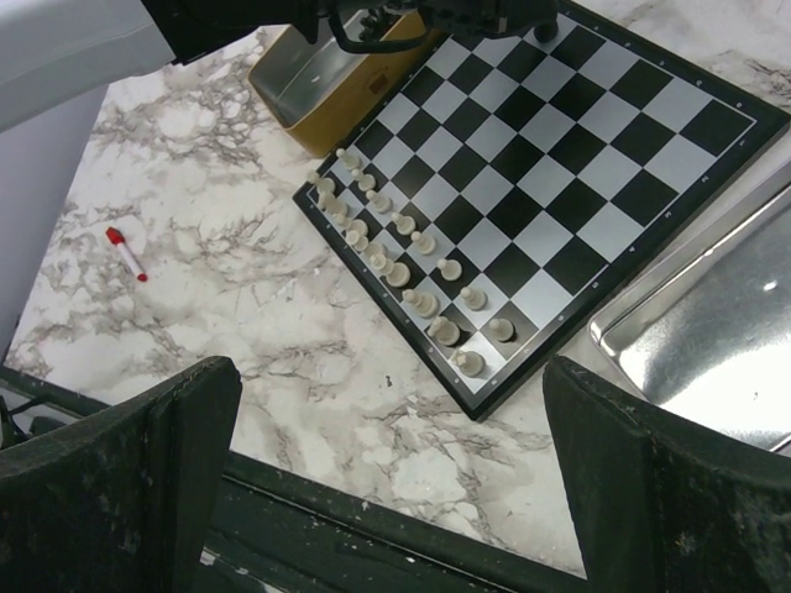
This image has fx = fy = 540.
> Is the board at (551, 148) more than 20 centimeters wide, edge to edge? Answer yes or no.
yes
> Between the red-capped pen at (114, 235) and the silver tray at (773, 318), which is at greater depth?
The red-capped pen is further away.
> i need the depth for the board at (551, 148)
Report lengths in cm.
Maybe 40.1 centimeters.
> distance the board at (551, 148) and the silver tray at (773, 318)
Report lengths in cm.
Straight line: 18.6 centimeters.
